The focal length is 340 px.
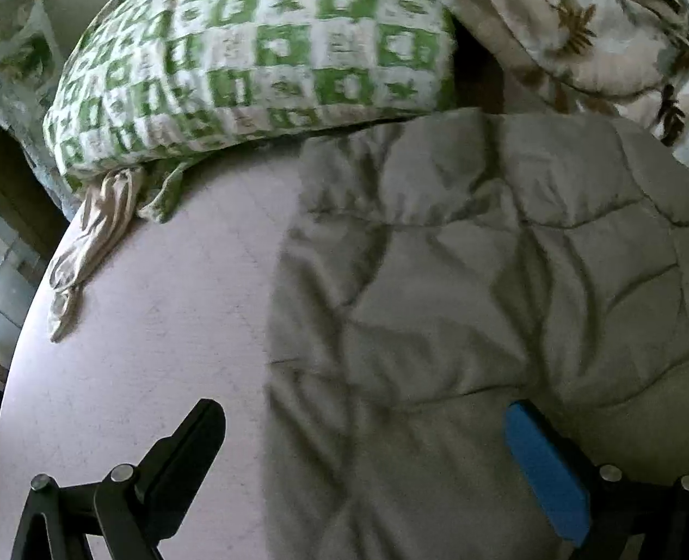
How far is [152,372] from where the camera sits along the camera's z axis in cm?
24.2

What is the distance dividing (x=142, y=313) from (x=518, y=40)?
43.3 centimetres

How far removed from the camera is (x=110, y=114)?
26.0 cm

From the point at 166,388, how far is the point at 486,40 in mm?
402

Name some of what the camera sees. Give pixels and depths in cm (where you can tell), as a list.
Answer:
- pale bed [145,341]: 25.9 cm
- leaf-print duvet [634,42]
- green-check pillow [253,42]: 21.4 cm
- beige cloth [90,243]: 31.1 cm

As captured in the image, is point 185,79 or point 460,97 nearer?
point 185,79

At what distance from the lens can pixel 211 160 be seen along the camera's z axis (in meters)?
0.378

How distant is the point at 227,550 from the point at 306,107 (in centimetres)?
34.6

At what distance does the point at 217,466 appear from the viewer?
0.639ft

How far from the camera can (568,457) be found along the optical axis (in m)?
0.063

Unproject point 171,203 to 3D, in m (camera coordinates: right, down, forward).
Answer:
(-0.199, -0.090, 0.343)

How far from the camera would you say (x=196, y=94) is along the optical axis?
0.248 metres

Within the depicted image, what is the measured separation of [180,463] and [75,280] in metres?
0.361

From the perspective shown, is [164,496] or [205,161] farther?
[205,161]

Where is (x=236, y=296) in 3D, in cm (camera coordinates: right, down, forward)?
(-9.1, 1.3, 27.3)

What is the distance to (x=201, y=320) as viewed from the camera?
0.865ft

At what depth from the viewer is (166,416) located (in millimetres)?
219

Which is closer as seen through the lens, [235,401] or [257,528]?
[257,528]
